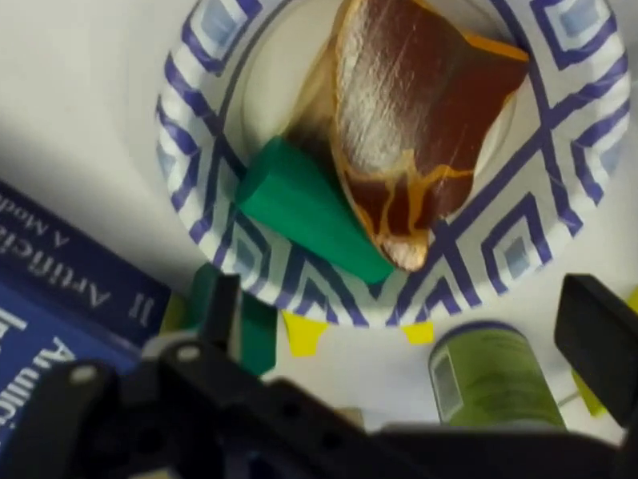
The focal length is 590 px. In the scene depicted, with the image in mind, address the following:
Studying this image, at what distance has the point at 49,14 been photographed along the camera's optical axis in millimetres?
193

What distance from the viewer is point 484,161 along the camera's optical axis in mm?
232

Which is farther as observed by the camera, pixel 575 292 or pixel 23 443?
pixel 575 292

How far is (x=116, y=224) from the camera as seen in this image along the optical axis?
24.3 cm

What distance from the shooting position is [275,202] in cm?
20.2

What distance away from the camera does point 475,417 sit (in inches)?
9.72

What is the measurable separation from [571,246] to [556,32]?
105 millimetres

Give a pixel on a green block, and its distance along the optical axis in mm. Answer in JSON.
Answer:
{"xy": [314, 208], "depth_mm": 205}

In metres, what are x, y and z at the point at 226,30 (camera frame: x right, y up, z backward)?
(-0.025, 0.056, -0.156)

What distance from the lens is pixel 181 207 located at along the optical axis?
0.588ft

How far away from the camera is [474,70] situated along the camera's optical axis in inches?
7.95

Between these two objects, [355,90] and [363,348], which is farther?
[363,348]

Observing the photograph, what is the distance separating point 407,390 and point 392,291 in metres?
0.097

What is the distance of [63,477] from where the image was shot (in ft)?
0.269

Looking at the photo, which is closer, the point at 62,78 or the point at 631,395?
the point at 631,395

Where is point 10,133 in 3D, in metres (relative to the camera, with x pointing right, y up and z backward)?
(-0.118, 0.040, -0.217)

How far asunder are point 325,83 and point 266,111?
24 millimetres

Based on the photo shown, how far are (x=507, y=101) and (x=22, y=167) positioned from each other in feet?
0.608
